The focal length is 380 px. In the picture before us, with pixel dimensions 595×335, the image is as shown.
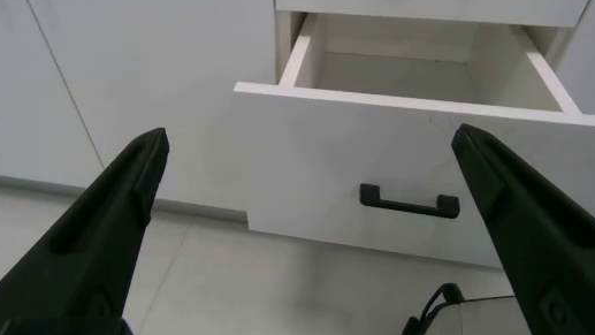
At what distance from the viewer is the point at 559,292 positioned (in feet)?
0.270

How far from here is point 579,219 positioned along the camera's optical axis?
87mm

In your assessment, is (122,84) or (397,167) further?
(122,84)

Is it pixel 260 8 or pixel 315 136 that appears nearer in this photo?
pixel 315 136

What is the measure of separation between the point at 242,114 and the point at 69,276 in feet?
1.022

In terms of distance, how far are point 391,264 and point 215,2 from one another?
2.016 ft

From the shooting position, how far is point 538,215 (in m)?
0.091

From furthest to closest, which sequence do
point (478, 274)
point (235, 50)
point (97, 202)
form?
1. point (478, 274)
2. point (235, 50)
3. point (97, 202)

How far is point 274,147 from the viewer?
396 mm

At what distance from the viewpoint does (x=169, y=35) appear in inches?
21.67

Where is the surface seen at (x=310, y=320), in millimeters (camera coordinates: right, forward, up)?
(24, 731, -296)

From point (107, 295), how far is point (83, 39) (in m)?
0.617

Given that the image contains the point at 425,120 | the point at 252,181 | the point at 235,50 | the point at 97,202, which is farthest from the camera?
the point at 235,50

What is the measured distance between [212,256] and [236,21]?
0.502m

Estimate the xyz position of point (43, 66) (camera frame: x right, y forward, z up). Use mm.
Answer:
(-429, 622, 171)

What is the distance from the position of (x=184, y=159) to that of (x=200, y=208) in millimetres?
191

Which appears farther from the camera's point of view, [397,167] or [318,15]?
[318,15]

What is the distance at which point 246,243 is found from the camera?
83.5 cm

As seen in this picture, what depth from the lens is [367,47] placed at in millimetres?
741

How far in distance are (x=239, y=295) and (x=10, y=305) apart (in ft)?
2.410

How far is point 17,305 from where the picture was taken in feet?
0.215

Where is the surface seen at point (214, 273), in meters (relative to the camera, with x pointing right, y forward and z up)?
(-0.174, 0.789, -0.223)

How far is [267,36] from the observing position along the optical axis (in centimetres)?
53.0
